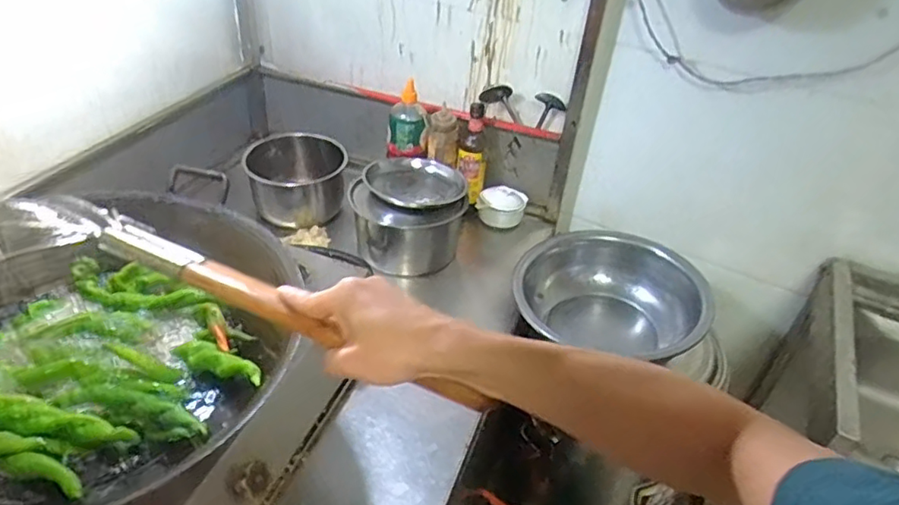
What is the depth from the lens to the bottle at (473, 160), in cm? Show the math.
Edges: (472, 103), (472, 205)
Physical size across the view ≈ 22.4 cm
Size in pixels = 205 − 103 = 102 px
Focal length ≈ 600 px
Distance = focal length × physical size ÷ size in pixels = 600 × 22.4 ÷ 102 = 131.8 cm
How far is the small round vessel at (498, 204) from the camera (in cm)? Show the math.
Edges: (475, 205), (527, 204)
Physical size across the view ≈ 11.5 cm
Size in pixels = √((527 − 475)² + (205 − 204)²) = 52 px
Distance = focal length × physical size ÷ size in pixels = 600 × 11.5 ÷ 52 = 132.7 cm
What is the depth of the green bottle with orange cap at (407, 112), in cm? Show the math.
Edges: (410, 77), (406, 157)
Physical size across the view ≈ 16.5 cm
Size in pixels = √((410 − 406)² + (157 − 77)²) = 80 px
Distance = focal length × physical size ÷ size in pixels = 600 × 16.5 ÷ 80 = 123.8 cm
